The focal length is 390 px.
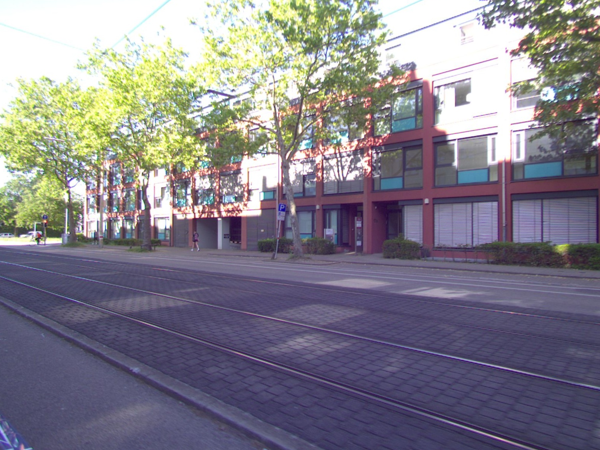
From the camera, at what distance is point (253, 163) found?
29937mm

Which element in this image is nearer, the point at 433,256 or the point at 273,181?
the point at 433,256

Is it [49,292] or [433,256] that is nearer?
[49,292]

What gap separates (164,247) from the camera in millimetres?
37236

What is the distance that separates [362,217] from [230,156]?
8.69 m

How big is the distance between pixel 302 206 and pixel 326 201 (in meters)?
2.17

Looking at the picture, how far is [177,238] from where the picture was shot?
123ft

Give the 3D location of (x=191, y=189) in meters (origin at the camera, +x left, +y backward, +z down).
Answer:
(10.06, -35.67, -3.21)

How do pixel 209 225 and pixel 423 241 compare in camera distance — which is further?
pixel 209 225

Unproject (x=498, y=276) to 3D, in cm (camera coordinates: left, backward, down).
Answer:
(-671, -1308, 170)

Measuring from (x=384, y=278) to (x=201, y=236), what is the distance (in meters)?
26.9

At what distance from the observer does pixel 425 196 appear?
20659mm

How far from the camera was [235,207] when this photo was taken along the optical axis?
3131 cm

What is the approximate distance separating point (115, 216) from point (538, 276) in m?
45.2

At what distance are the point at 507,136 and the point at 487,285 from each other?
405 inches

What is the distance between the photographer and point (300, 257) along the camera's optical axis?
65.4 feet

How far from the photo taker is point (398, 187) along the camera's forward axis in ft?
72.0

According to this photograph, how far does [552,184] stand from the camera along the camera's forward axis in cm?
1685

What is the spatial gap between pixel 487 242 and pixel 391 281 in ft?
31.1

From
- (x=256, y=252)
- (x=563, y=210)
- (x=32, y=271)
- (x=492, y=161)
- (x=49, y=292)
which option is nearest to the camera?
(x=49, y=292)

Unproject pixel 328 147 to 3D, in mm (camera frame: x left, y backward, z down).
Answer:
(-1858, -25038, -4889)

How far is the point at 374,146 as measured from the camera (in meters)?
22.8

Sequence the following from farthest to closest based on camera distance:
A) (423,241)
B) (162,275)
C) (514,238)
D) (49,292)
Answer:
(423,241) → (514,238) → (162,275) → (49,292)
